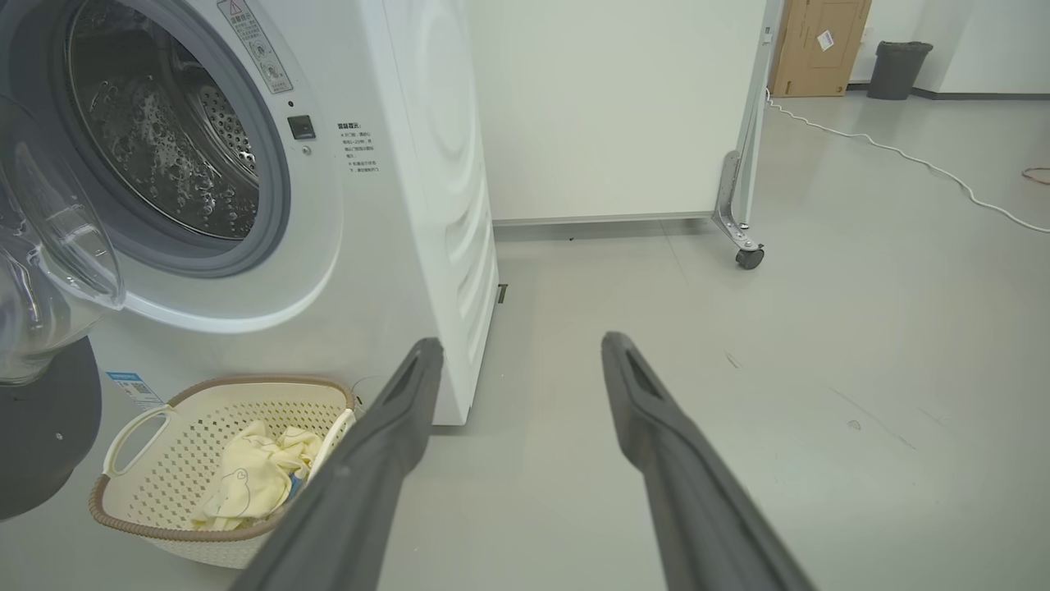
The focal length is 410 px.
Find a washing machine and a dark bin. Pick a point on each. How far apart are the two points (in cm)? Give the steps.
Washing machine: pixel (260, 132), depth ≈ 39.6 cm
Dark bin: pixel (902, 56), depth ≈ 230.6 cm
Difference across the image ≈ 279.7 cm
Depth difference = 230.6 − 39.6 = 191.0 cm
Total distance = √(difference across the image² + depth difference²) = √(279.7² + 191.0²) = 338.7 cm
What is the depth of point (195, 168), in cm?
59.4
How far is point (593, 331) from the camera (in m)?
0.832
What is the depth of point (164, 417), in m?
0.559
